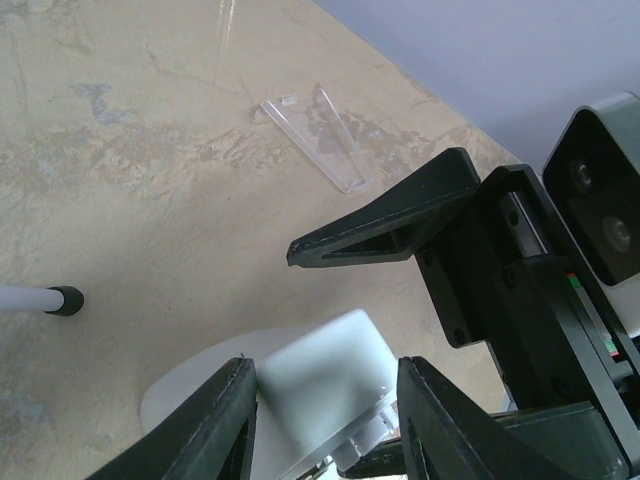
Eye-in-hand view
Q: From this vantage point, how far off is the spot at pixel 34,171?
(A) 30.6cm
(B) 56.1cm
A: A
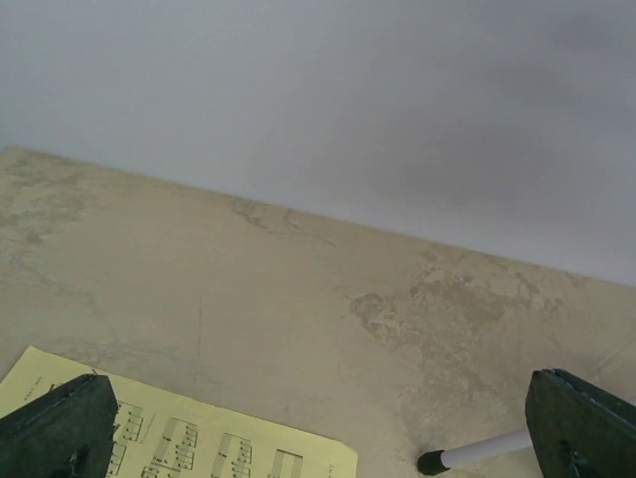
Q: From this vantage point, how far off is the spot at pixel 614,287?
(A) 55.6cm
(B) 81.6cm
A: B
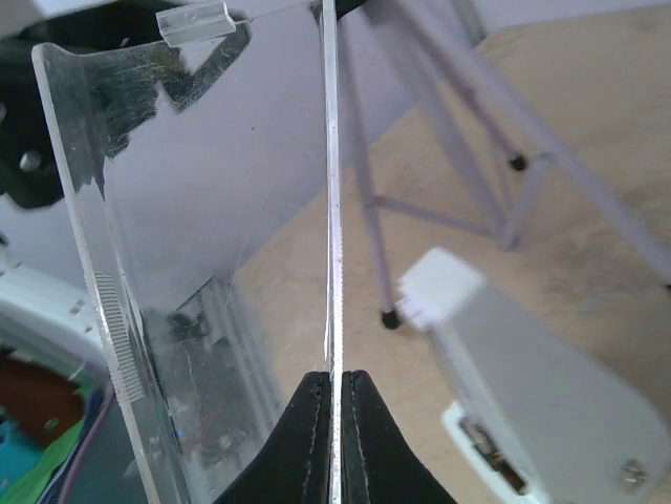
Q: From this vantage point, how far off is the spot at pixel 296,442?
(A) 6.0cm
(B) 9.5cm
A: A
